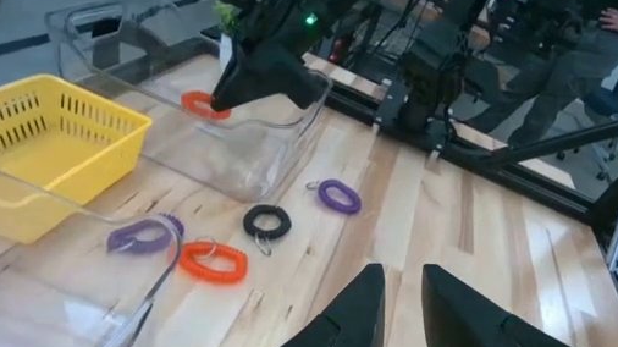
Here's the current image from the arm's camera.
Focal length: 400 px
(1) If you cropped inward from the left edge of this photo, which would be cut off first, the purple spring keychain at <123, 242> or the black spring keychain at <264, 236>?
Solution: the purple spring keychain
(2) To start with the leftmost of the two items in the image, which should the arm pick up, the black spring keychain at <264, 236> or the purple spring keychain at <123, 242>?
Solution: the purple spring keychain
